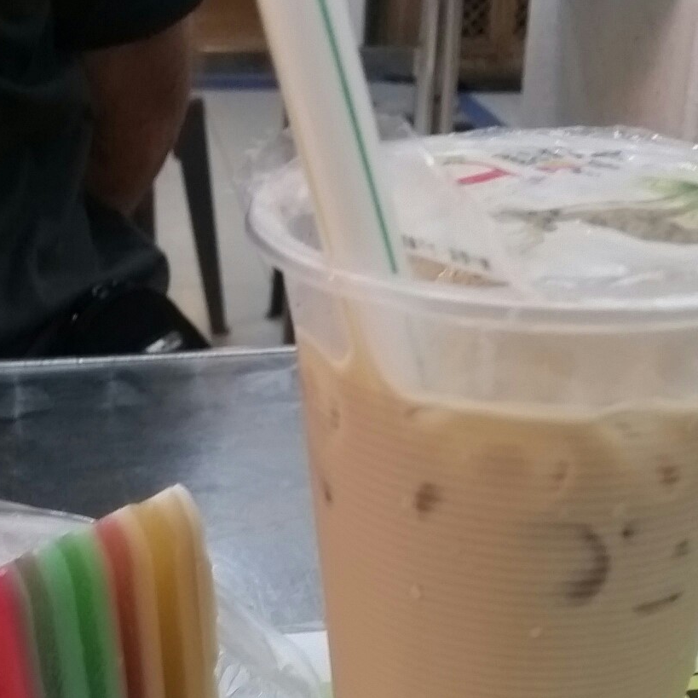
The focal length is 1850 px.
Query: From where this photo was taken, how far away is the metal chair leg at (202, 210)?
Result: 1.97 m
